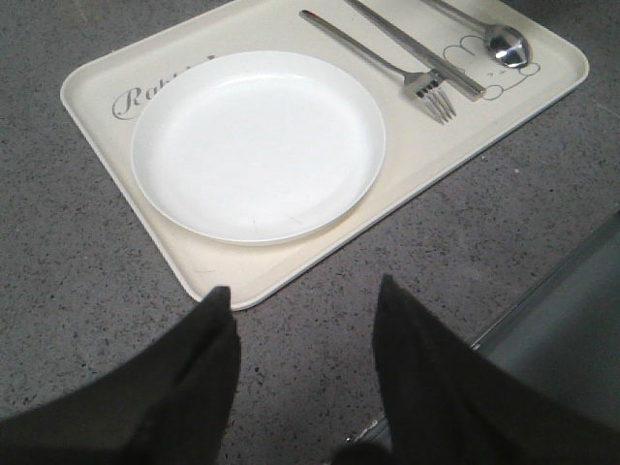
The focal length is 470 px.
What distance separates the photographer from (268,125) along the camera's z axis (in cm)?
37.5

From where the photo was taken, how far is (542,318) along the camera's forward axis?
289 millimetres

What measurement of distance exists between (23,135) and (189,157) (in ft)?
0.457

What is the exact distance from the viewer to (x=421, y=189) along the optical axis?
338mm

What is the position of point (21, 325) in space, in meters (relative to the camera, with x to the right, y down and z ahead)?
(-0.176, 0.070, 0.292)

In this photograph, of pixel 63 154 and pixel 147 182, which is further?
pixel 63 154

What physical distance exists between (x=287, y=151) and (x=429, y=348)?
0.930ft

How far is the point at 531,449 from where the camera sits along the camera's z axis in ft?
0.201

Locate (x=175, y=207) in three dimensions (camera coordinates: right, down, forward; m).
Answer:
(-0.093, -0.002, 0.328)

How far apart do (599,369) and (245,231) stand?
227 mm

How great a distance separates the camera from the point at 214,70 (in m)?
0.393

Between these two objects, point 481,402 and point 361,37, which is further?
point 361,37

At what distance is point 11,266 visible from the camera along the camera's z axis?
31.4 centimetres

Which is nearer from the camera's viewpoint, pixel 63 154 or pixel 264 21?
pixel 63 154

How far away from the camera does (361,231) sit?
1.047ft

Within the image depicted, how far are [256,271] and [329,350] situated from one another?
0.069 metres

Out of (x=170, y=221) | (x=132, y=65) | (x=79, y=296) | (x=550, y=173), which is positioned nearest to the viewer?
(x=79, y=296)

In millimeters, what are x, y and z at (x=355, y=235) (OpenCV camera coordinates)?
(30, 17, 317)

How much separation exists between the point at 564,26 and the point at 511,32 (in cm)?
6.4

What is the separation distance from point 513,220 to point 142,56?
33.5cm

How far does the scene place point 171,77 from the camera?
0.411m

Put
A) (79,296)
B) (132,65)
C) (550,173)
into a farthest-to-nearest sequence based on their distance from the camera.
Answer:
1. (132,65)
2. (550,173)
3. (79,296)

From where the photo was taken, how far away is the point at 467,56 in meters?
0.419
